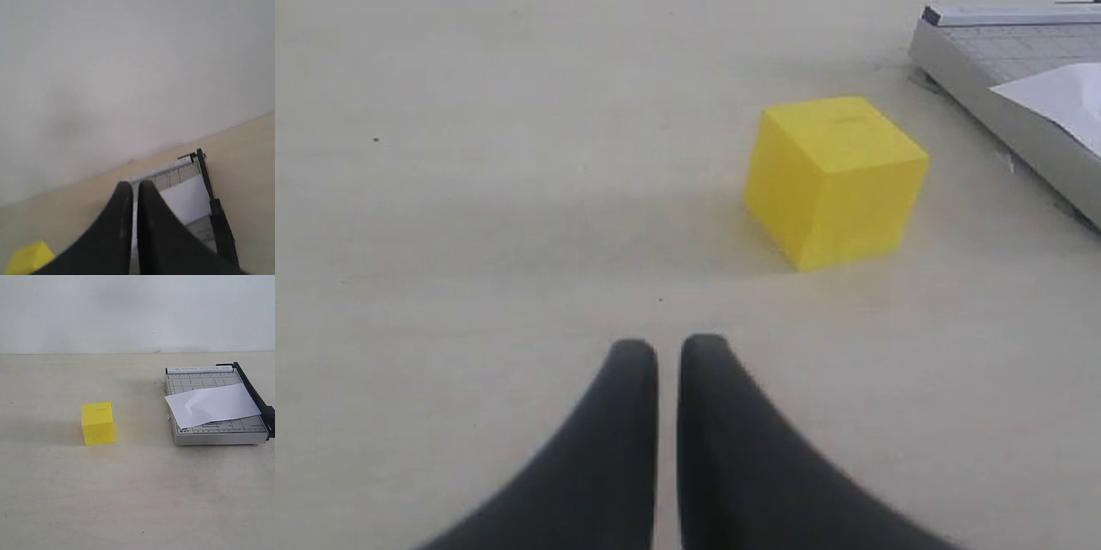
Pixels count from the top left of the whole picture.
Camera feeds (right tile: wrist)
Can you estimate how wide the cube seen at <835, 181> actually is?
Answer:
9.1 centimetres
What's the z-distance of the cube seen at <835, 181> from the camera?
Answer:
37.4 centimetres
